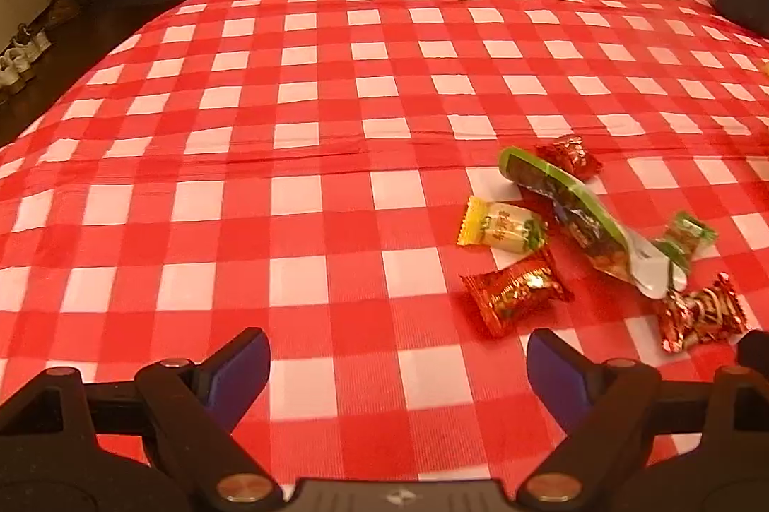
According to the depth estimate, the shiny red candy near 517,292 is 22.7 cm from the camera.
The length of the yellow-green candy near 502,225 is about 4.4 cm.
